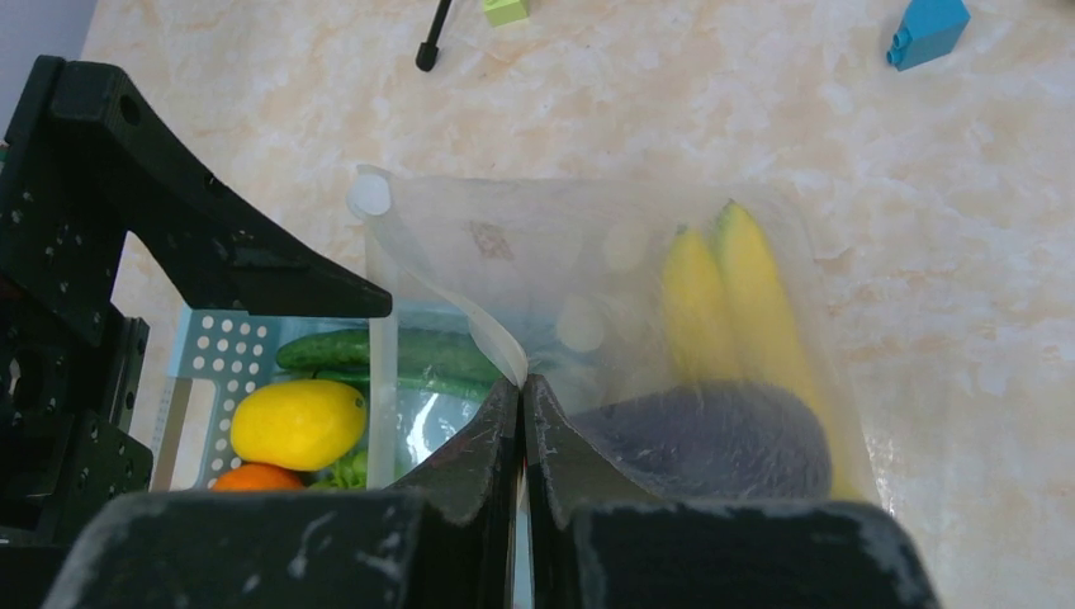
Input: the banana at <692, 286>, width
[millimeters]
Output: About 37 millimeters.
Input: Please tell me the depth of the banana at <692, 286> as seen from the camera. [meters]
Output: About 0.346 meters.
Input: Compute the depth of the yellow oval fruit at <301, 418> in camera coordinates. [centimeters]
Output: About 36.6 centimeters.
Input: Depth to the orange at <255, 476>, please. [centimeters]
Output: About 38.4 centimeters.
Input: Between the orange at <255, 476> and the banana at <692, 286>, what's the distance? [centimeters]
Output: About 32.7 centimeters.
